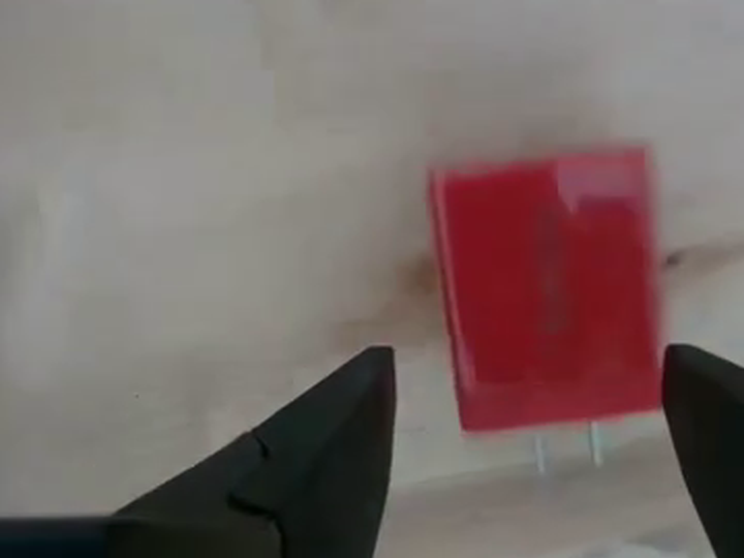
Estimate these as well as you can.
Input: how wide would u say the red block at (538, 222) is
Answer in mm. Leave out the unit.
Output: 44
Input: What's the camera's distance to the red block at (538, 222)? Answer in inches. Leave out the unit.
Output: 5.3
